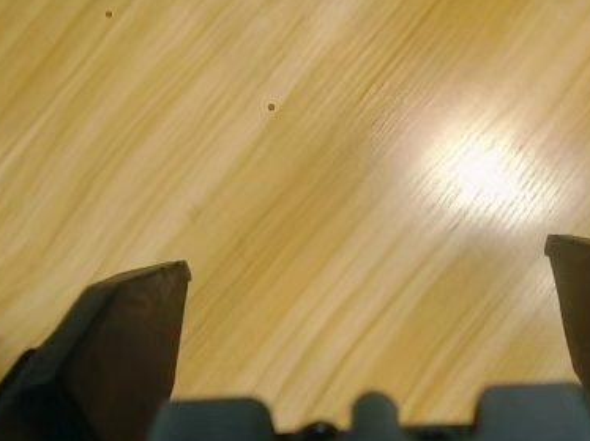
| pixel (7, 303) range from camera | 276 mm |
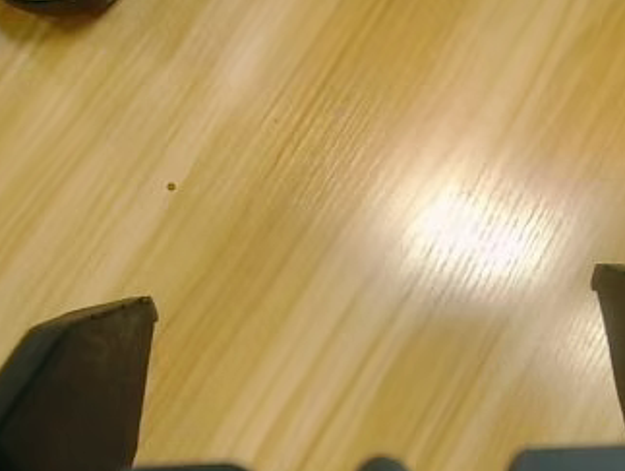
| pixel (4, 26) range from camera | 307 mm |
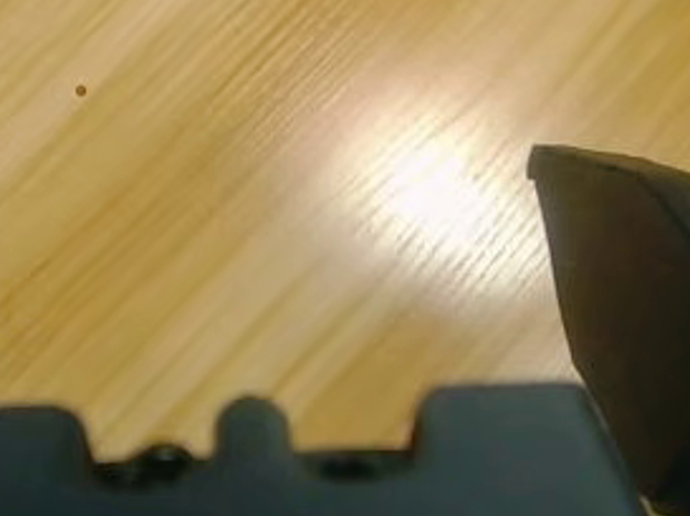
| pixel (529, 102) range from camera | 290 mm |
